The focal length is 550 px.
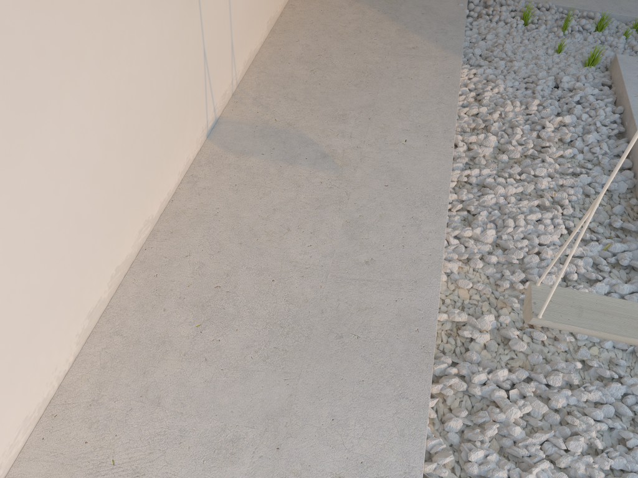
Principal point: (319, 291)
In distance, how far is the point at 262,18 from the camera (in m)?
2.90

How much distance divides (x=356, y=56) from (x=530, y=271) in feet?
5.29

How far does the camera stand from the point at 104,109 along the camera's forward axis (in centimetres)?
156

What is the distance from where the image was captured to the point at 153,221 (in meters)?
2.04

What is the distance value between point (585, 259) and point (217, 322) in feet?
4.68

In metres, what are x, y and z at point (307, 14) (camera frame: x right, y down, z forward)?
(-0.07, -1.64, 3.26)

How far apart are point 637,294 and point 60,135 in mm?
1965

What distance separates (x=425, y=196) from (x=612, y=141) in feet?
3.56

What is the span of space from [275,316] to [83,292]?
60 centimetres

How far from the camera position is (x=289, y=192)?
87.9 inches

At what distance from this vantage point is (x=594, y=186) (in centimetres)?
244

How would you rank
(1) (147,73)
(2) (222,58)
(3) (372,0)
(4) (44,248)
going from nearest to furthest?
(4) (44,248) < (1) (147,73) < (2) (222,58) < (3) (372,0)

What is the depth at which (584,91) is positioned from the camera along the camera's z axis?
2.86m

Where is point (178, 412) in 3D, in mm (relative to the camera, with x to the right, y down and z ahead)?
(-405, 352, 1587)

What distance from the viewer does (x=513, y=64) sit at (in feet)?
9.98

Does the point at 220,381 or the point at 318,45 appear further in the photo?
the point at 318,45

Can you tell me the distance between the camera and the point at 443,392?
5.62ft

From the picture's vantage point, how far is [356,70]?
113 inches

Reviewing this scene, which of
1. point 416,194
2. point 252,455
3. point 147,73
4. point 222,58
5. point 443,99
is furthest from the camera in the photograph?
point 443,99

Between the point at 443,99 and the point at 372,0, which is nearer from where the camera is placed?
the point at 443,99

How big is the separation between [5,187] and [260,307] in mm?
850

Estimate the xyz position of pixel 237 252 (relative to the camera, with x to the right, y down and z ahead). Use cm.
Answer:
(-30, -14, 200)

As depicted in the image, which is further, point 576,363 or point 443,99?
point 443,99
